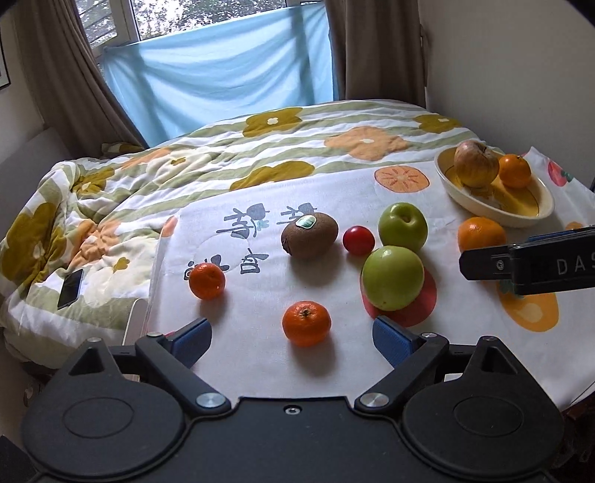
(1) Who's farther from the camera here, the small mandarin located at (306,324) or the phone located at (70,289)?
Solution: The farther one is the phone.
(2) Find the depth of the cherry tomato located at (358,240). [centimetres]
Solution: Roughly 27.1cm.
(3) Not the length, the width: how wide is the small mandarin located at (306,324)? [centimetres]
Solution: My estimate is 3.8cm.
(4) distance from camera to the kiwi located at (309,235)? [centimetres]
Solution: About 26.8cm.
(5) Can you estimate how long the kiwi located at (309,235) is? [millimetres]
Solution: That's around 61mm.
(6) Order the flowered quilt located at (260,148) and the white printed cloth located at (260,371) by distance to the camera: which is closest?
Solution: That would be the white printed cloth.
